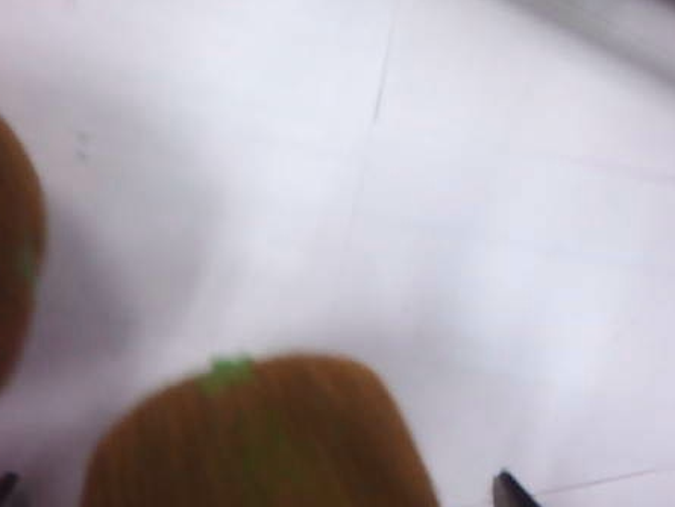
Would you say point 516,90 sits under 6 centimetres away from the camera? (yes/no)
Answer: no
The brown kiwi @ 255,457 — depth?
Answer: 9.5 centimetres
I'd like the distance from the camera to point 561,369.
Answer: 14.3 centimetres
